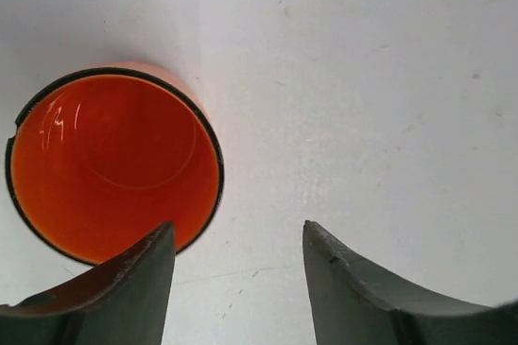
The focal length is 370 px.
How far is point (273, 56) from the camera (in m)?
0.23
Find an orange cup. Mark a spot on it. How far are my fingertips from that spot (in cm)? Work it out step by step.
Where the fingertips would meet: at (238, 230), depth ≈ 14.9 cm
Orange cup: at (114, 150), depth ≈ 22.6 cm
Ahead = object depth − fingertip depth = 22.6 − 14.9 = 7.7 cm
Right of the fingertips ≈ -7.7 cm
Down from the fingertips ≈ -3.9 cm
Straight-line distance = √(ahead² + right² + down²) = √(7.7² + (-7.7)² + (-3.9)²) = 11.6 cm
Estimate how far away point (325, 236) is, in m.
0.12
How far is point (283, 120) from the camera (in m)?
0.24
